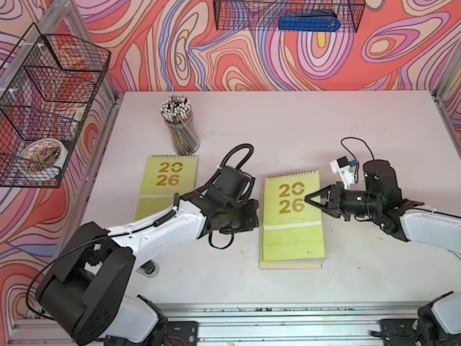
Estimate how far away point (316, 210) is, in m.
0.83
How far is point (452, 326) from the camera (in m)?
0.61
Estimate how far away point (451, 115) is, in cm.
121.2
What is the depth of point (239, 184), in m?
0.72
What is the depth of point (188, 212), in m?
0.60
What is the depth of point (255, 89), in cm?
126.2
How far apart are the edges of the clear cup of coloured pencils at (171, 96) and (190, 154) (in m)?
0.19
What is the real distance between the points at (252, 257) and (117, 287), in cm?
47.7
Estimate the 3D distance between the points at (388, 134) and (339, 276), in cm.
49.6
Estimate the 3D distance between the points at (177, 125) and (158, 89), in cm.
35.4
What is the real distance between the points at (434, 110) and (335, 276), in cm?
69.6
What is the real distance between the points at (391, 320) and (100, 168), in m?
0.88
